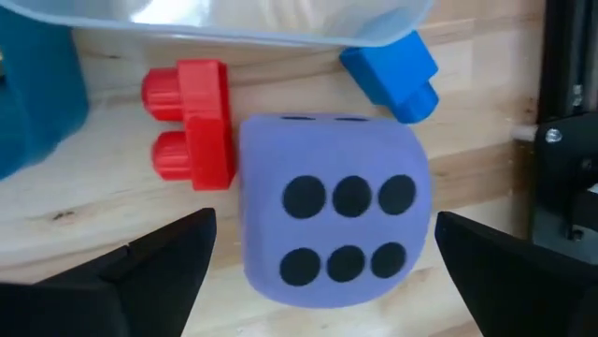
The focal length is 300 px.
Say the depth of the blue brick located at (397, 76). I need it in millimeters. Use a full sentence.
The distance from the camera to the blue brick located at (397, 76) comes out to 160 millimeters.
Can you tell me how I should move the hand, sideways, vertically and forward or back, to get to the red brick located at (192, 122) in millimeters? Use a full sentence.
In the end effector's own frame, reaching the red brick located at (192, 122) takes a move of 61 millimeters to the left, 26 millimeters up and 46 millimeters forward.
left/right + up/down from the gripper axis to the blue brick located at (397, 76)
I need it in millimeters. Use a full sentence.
In the wrist camera view, aligning the jaws with the blue brick located at (397, 76) takes a move of 41 millimeters to the right and 46 millimeters up.
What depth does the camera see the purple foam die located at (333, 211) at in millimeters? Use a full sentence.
From the viewpoint of this photo, the purple foam die located at (333, 211) is 115 millimeters away.
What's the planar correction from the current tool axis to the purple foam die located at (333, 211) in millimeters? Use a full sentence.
Lining the jaws up with the purple foam die located at (333, 211) requires a translation of 2 millimeters to the right and 0 millimeters up.
